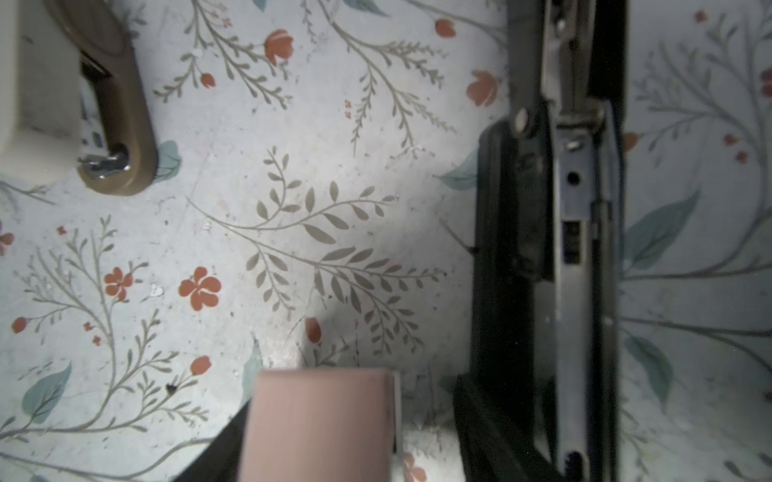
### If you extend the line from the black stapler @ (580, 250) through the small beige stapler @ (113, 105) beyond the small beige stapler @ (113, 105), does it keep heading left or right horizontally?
Left

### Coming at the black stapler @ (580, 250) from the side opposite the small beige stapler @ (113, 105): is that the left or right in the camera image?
Right

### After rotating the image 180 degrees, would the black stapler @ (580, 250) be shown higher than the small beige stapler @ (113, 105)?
Yes

